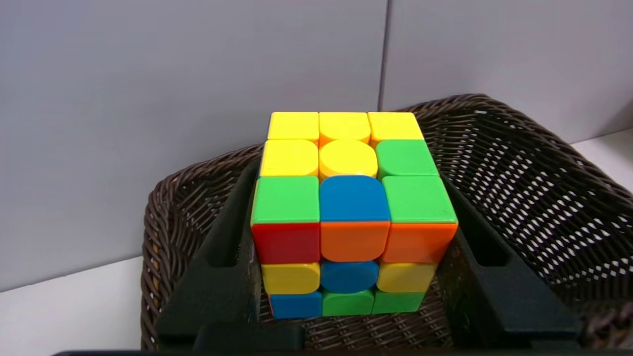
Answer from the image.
If you stretched a string from the spot at (617,65) straight to the spot at (521,92), how long would it be? -> 10.5 cm
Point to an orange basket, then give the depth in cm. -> There isn't an orange basket in this view.
I'm wondering how far the puzzle cube located at (352,212) is from the spot at (399,319). -> 18.8 cm
Give me the range from the camera to the spot at (134,295). -> 28.8 cm
